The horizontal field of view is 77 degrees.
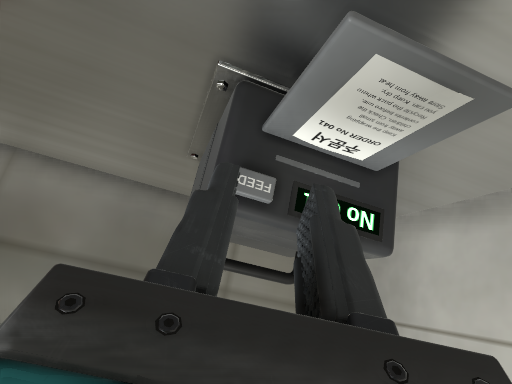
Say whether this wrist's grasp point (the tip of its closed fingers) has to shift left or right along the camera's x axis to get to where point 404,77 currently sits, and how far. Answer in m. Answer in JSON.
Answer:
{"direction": "right", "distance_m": 0.065}

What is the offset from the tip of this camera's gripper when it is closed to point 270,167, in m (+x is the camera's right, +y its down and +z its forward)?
(0.004, -0.021, 0.073)

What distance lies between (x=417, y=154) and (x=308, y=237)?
0.226 metres

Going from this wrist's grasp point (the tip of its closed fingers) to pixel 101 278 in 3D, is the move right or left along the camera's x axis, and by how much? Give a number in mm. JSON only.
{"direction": "left", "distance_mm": 37}

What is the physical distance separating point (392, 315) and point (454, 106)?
0.407 m

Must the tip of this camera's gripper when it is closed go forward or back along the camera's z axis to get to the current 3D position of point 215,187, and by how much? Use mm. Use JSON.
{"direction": "back", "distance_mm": 30}

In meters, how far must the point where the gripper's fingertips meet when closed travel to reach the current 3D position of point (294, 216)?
0.073

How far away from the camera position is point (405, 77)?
154mm

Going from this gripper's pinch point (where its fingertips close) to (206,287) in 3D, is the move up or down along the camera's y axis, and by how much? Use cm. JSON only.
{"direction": "down", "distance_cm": 2.1}

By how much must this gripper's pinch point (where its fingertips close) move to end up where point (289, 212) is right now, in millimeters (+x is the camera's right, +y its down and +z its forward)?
(17, 11, 68)

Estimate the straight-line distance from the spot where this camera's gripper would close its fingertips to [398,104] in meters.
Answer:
0.088

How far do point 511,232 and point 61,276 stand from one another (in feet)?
1.428

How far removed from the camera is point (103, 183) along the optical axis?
1.867 ft

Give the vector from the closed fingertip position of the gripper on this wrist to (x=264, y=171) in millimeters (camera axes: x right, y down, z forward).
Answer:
(-1, -18, 71)

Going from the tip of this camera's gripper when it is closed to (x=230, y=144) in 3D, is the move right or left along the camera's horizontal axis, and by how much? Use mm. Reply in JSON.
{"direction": "left", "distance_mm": 24}

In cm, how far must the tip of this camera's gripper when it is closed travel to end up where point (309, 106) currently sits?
7.2

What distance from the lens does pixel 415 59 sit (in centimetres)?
14.4

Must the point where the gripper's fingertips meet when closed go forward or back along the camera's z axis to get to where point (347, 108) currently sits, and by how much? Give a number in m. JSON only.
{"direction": "forward", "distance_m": 0.032}

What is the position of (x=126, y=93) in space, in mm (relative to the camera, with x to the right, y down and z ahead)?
(-124, -94, 307)

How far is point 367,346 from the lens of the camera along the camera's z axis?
64 mm
